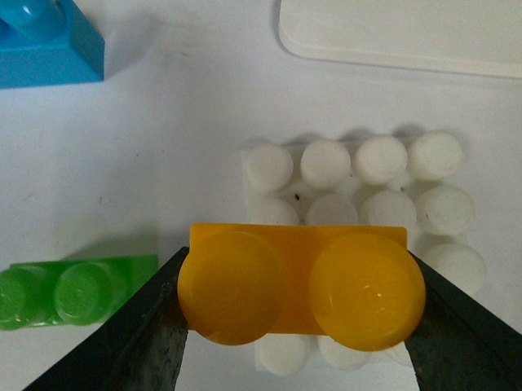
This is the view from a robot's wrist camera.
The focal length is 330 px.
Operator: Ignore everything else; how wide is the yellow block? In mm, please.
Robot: 30
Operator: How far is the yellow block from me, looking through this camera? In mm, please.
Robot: 75
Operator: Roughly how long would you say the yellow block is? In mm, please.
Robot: 58
